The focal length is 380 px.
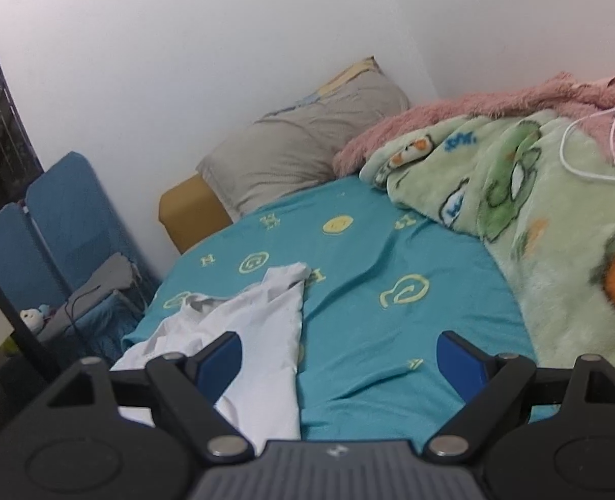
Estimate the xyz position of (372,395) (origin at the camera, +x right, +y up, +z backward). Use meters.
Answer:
(0.068, -0.155, -0.379)

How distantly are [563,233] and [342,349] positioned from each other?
0.986 feet

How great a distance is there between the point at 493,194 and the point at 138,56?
1297mm

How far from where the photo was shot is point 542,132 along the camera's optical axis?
42.3 centimetres

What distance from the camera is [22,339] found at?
0.776 m

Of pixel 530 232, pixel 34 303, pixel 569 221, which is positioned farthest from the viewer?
pixel 34 303

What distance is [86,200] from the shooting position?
133.0 cm

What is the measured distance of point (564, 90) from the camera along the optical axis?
0.411 metres

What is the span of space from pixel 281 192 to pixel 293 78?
18.32 inches

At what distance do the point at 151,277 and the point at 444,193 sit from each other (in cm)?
123.9

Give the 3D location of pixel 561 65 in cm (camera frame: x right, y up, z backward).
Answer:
(52.0, 38.8, -58.7)

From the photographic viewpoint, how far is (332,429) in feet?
1.168

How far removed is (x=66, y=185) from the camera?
50.93 inches

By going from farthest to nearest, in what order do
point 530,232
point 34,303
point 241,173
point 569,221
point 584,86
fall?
point 34,303 → point 241,173 → point 584,86 → point 530,232 → point 569,221

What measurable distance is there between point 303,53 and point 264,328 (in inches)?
41.81

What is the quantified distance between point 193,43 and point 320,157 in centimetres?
65.5

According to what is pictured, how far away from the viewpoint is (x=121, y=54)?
1.161 meters

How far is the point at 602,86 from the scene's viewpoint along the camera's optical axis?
0.347m

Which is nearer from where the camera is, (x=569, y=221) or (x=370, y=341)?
(x=569, y=221)

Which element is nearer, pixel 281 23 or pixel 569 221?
pixel 569 221

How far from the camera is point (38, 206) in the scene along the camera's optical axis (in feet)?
4.236

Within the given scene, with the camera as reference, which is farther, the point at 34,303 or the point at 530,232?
the point at 34,303

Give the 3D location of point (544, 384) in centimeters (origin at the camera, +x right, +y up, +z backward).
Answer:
(5.8, -3.4, -7.6)
